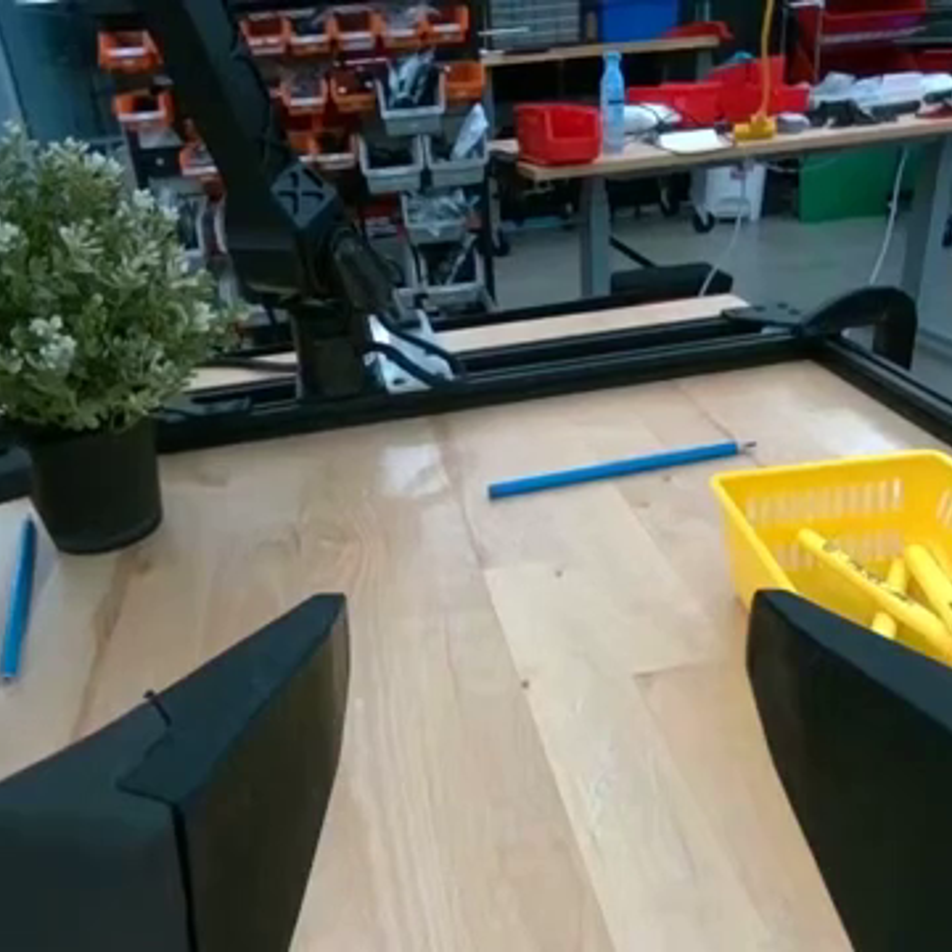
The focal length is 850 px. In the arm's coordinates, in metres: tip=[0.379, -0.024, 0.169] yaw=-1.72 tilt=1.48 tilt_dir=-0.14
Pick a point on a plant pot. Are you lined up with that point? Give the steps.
Plant pot: pixel (96, 482)
Where the gripper would land if it went straight down: below the picture
Gap right in the picture ≈ -0.224 m
Gap up in the picture ≈ 0.326 m
Picture right, in the arm's axes = (cos(yaw), sin(yaw)) = (cos(-1.72), sin(-1.72)) = (-0.149, -0.989)
Picture up, in the arm's axes = (-sin(yaw), cos(yaw)) = (0.989, -0.149)
Move = gap right * picture right + gap up * picture up = -0.224 * (-0.149, -0.989) + 0.326 * (0.989, -0.149) = (0.356, 0.173) m
Goal = tip + move = (0.379, -0.024) + (0.356, 0.173) = (0.735, 0.149) m
Length of the move = sqrt(0.356^2 + 0.173^2) = 0.396 m
Lined up (within 0.02 m)? 0.396 >= 0.02, so no
